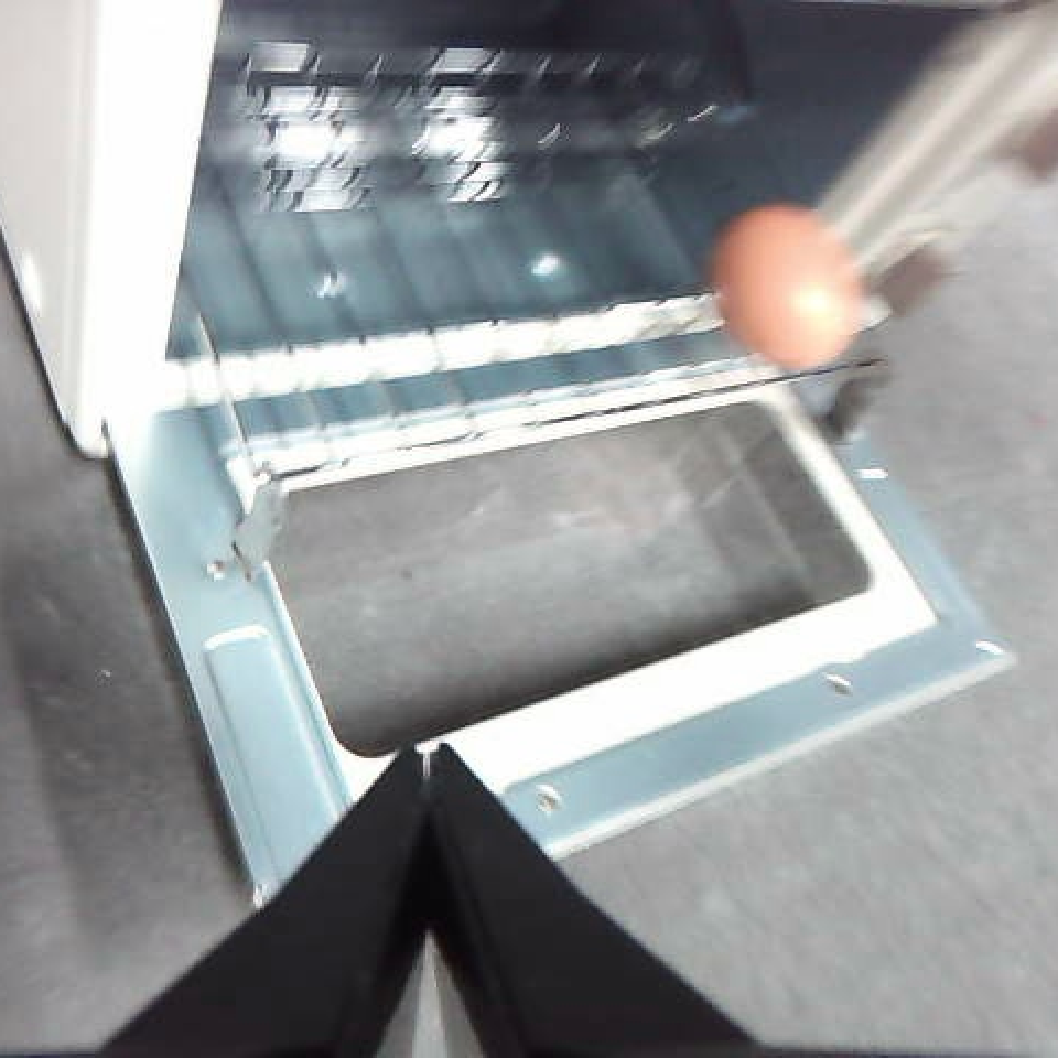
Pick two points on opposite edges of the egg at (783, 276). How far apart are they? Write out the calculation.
Actual size ~ 6.1 cm
Edge pixels: (761, 208), (813, 365)
Apparent size = sqrt((813 - 761)**2 + (365 - 208)**2) = 165 px
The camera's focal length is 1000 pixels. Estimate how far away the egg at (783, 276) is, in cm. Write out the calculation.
Distance from the camera = focal length * actual size / apparent size = 1000 * 6.1 / 165 = 37.0 cm
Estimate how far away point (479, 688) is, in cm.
34.6
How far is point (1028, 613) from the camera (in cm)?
45.8
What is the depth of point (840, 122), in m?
0.38
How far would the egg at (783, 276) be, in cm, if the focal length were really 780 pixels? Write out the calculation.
Distance from the camera = focal length * actual size / apparent size = 780 * 6.1 / 165 = 28.8 cm
